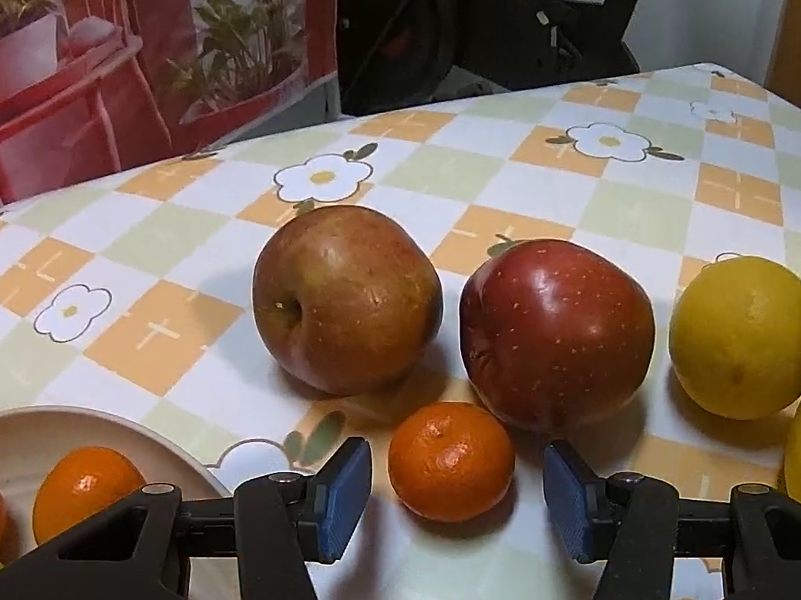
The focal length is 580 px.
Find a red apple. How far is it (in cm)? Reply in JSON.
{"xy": [557, 332], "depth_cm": 15.5}
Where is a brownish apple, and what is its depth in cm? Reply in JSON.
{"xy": [348, 300], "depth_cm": 17.0}
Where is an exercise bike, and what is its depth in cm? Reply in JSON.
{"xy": [408, 26], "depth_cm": 116.2}
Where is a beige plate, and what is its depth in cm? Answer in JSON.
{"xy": [18, 447], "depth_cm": 15.3}
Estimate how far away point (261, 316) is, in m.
0.186
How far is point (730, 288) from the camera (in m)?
0.171
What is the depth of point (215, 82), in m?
0.896
